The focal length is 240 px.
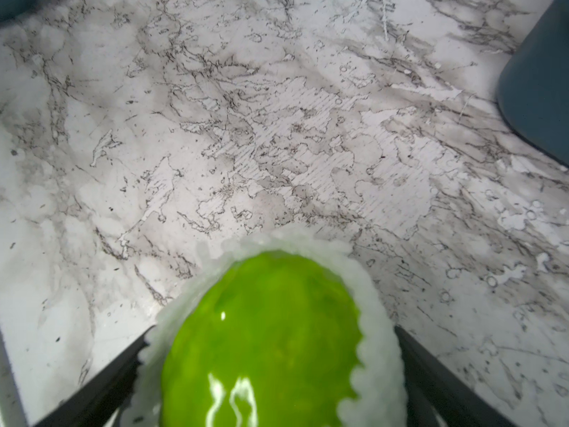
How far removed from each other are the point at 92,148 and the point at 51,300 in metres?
0.105

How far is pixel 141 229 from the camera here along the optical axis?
157 millimetres

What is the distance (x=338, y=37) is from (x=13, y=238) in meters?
0.287

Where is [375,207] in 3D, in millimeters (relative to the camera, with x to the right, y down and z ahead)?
(58, -4, 154)

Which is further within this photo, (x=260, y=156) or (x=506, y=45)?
(x=506, y=45)

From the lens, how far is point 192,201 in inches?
6.37

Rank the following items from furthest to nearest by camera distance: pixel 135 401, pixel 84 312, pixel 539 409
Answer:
1. pixel 84 312
2. pixel 539 409
3. pixel 135 401

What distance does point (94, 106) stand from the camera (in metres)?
0.197

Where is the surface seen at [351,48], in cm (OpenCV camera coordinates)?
(5.7, -13.1, 20.1)

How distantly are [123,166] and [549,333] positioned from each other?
0.275 metres

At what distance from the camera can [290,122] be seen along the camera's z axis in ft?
0.588

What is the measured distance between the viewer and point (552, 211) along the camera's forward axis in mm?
146

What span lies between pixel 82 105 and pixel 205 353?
0.778 feet

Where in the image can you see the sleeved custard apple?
(260, 362)

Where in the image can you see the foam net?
[376, 333]

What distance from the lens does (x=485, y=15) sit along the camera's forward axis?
204mm

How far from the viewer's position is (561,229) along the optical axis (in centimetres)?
14.3

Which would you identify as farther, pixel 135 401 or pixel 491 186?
pixel 491 186

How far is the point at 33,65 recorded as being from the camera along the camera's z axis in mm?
220
